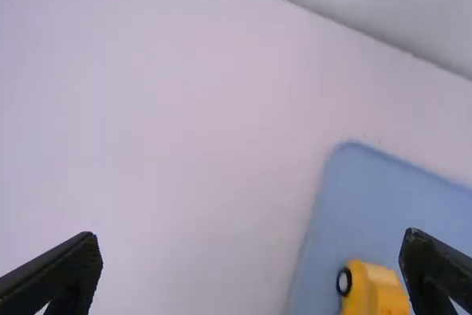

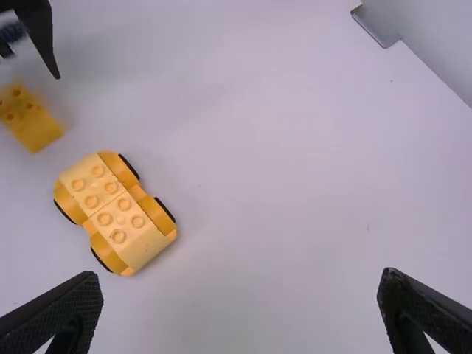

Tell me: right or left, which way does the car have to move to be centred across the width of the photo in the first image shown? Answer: left
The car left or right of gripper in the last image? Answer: left
